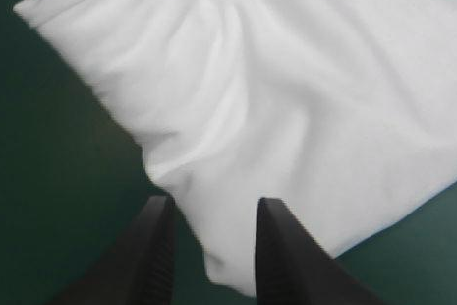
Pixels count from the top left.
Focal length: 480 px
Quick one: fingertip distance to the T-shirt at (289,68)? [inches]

about 5.9 in

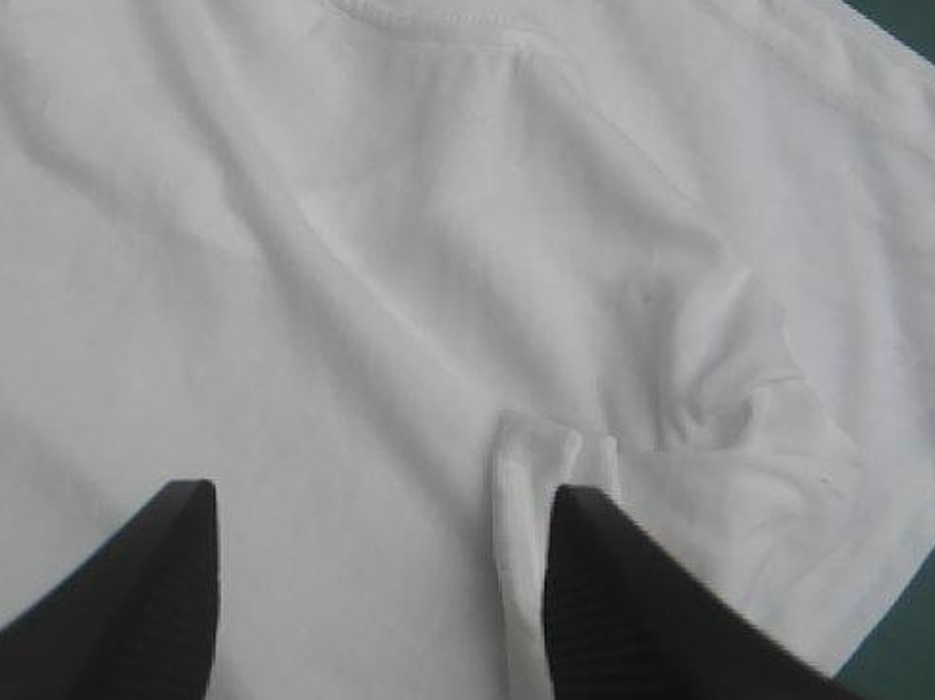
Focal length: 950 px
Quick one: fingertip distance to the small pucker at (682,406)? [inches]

about 6.5 in

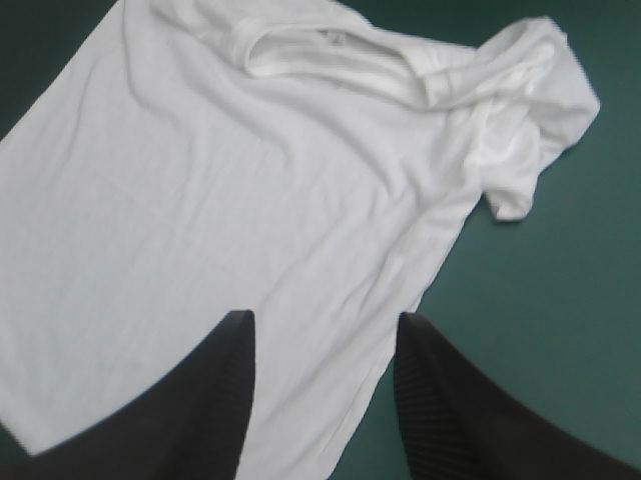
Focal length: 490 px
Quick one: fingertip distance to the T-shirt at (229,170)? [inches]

about 13.3 in

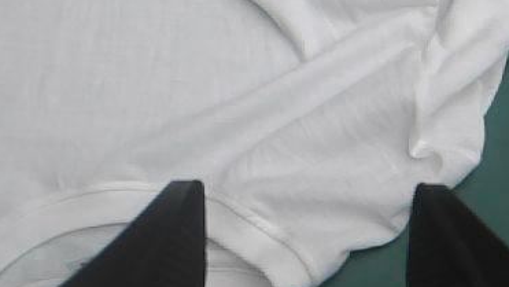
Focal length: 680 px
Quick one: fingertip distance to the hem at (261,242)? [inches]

about 9.4 in

